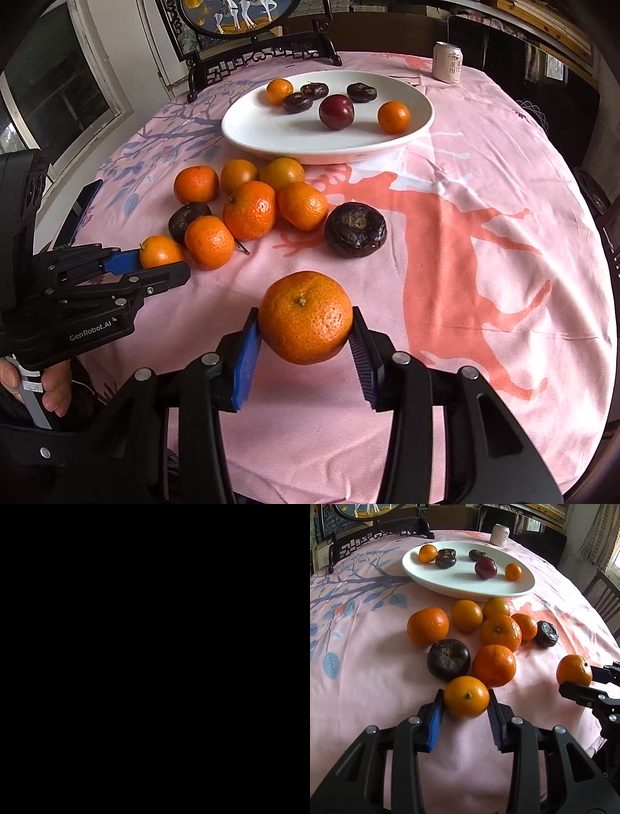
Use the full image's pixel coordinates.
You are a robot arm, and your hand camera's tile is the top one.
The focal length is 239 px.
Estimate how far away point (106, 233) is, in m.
0.230
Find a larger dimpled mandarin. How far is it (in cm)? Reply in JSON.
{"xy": [305, 317], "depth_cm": 9.5}
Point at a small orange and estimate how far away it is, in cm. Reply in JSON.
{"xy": [159, 251], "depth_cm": 14.8}
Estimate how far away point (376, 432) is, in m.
0.094
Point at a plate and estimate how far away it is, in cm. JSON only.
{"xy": [310, 152], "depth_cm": 17.8}
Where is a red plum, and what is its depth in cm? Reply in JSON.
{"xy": [336, 111], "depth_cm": 21.3}
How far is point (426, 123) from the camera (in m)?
0.186
